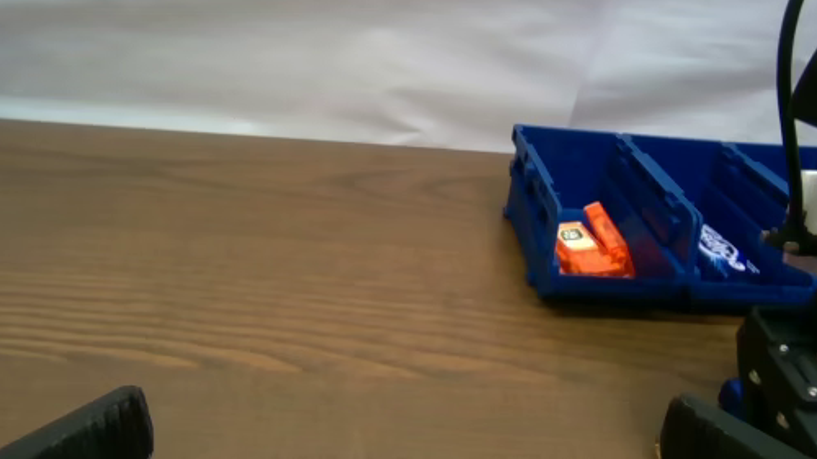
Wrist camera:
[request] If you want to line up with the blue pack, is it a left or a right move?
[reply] right
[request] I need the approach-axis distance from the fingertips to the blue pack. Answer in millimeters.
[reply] about 302 millimetres
